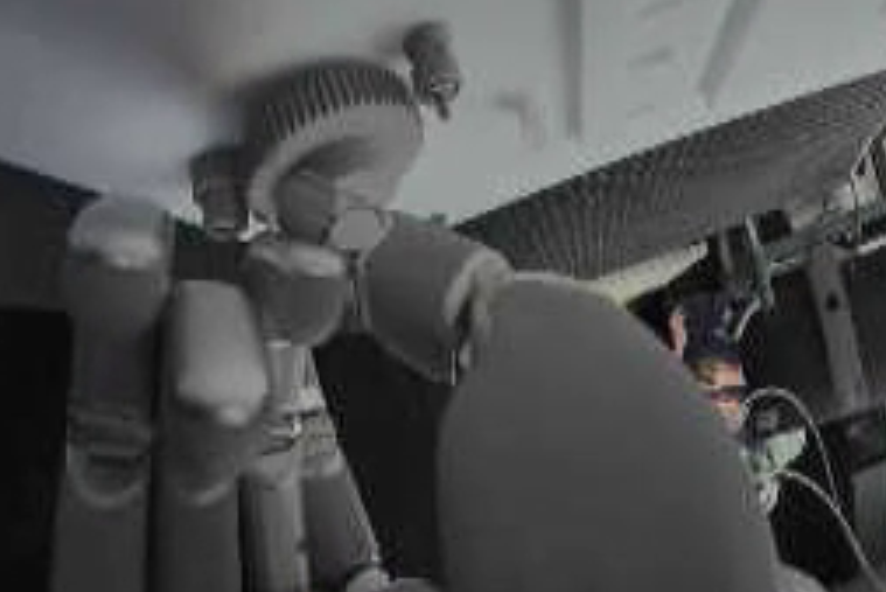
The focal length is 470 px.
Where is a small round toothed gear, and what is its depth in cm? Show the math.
Position in the image: (351, 124)
Endpoints: (245, 147), (422, 124)
Size in pixels = √((422 - 245)² + (147 - 124)²) = 178 px
Real size ≈ 5.2 cm
Depth = focal length × real size / size in pixels = 470 × 5.2 / 178 = 13.7 cm
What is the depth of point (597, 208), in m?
0.332
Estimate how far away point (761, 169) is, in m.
0.330
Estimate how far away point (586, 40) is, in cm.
12.6
